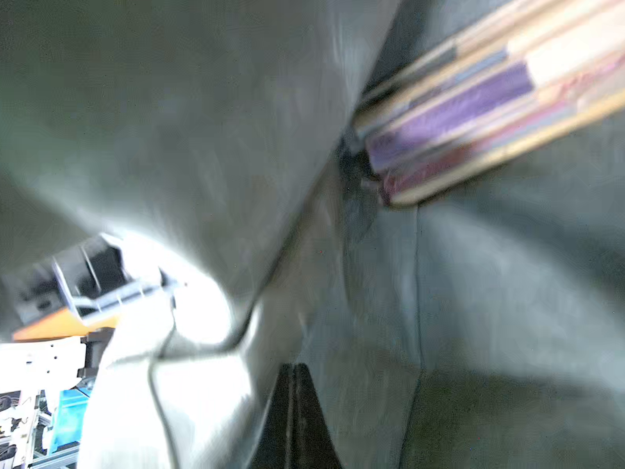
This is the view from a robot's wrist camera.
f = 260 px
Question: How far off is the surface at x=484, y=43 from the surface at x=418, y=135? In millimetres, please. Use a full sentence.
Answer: The real-world distance between the surface at x=418, y=135 and the surface at x=484, y=43 is approximately 51 millimetres.

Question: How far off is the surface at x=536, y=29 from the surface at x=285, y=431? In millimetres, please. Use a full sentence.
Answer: The real-world distance between the surface at x=285, y=431 and the surface at x=536, y=29 is approximately 193 millimetres.

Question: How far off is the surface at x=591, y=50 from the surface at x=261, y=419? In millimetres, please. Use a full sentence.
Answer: The real-world distance between the surface at x=261, y=419 and the surface at x=591, y=50 is approximately 202 millimetres.

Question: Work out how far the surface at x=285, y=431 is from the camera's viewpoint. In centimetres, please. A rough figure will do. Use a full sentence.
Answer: The surface at x=285, y=431 lies at roughly 7 centimetres from the camera.

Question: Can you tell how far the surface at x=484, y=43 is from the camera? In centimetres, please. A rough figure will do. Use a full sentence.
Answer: The range from the camera to the surface at x=484, y=43 is 14 centimetres.

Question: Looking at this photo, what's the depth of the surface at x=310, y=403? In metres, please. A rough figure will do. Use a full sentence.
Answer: The surface at x=310, y=403 sits 0.07 metres from the camera.

